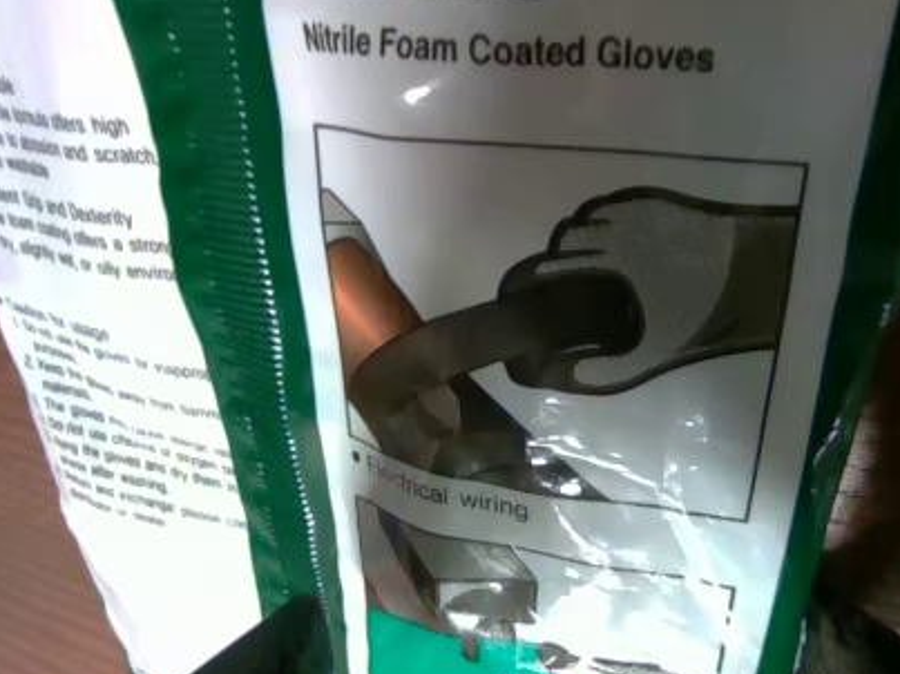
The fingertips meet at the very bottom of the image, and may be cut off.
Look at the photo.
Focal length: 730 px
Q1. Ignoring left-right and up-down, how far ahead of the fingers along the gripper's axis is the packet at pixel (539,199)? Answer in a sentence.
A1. The gripper's remaining advance to be level with the packet at pixel (539,199) is 0.007m.

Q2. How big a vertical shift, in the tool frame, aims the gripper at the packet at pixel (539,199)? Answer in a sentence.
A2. Looking through the wrist camera, the vertical separation between the gripper's forward line and the packet at pixel (539,199) is 0.057m up.

